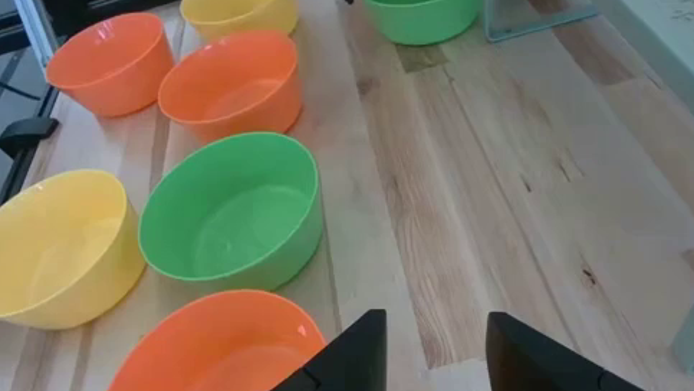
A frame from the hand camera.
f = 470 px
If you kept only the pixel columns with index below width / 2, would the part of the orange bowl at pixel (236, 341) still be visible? Yes
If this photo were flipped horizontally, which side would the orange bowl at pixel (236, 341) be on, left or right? Right
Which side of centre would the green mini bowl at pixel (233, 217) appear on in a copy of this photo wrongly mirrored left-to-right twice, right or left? Left
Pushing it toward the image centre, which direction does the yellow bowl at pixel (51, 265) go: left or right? Right
